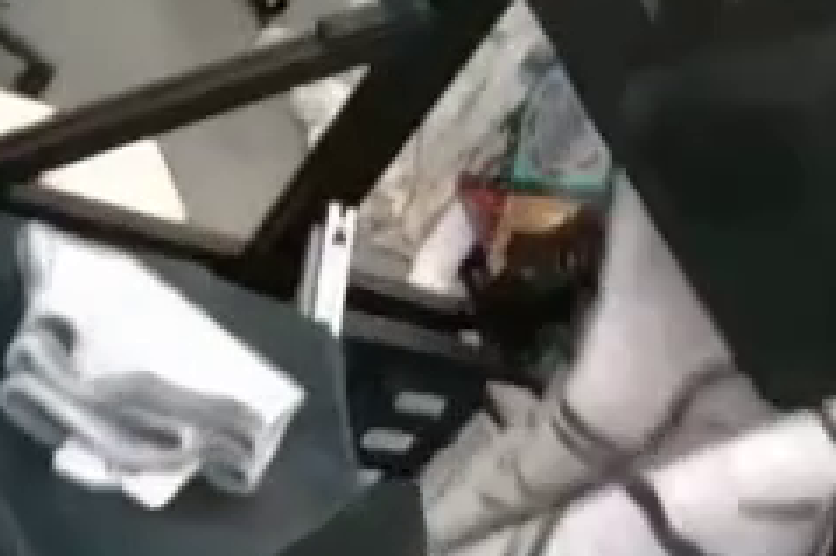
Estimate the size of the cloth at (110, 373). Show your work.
Actual size ≈ 12.0 cm
Endpoints: (26, 307), (254, 486)
Size in the image = sqrt((254 - 26)^2 + (486 - 307)^2) = 290 px
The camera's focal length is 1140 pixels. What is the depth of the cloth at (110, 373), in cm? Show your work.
Depth = focal length * actual size / size in the image = 1140 * 12.0 / 290 = 47.2 cm
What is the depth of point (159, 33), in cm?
286.4
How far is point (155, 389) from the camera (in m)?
0.469
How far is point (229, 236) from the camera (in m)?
0.676
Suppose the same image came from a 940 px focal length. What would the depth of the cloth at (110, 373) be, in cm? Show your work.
Depth = focal length * actual size / size in the image = 940 * 12.0 / 290 = 38.9 cm
